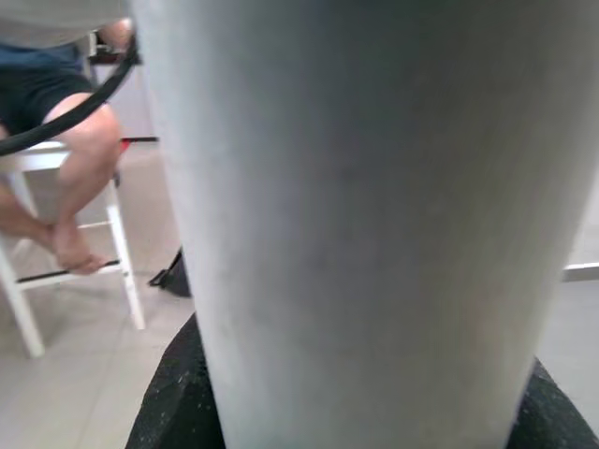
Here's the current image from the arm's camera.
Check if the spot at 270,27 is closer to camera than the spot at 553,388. yes
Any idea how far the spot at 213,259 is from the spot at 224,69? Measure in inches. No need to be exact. approximately 1 inch
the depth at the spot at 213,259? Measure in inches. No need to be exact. approximately 2 inches
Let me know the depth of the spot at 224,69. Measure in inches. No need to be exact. approximately 2 inches
